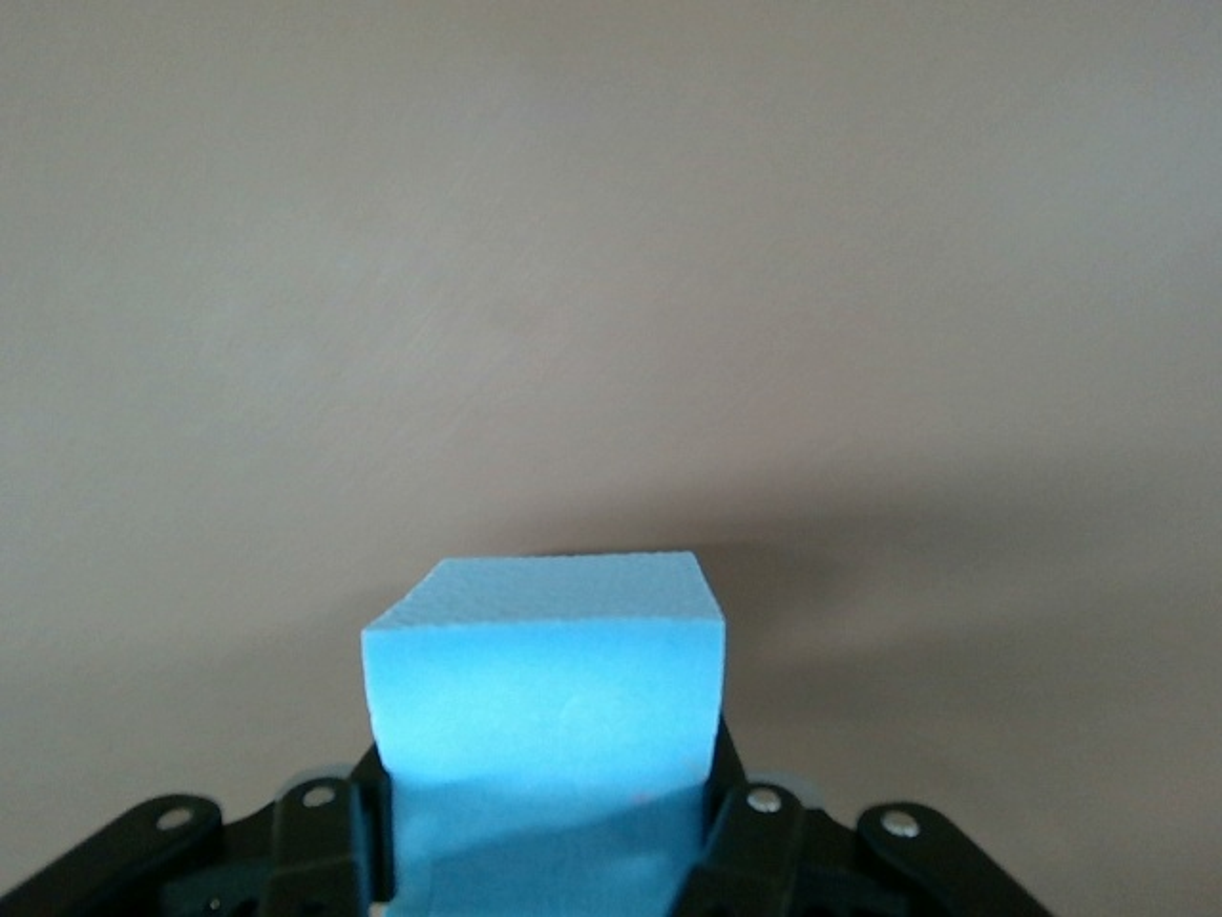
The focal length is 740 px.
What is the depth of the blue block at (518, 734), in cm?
12.2
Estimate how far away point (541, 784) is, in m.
0.124
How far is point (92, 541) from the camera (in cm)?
21.6
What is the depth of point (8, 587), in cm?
21.6
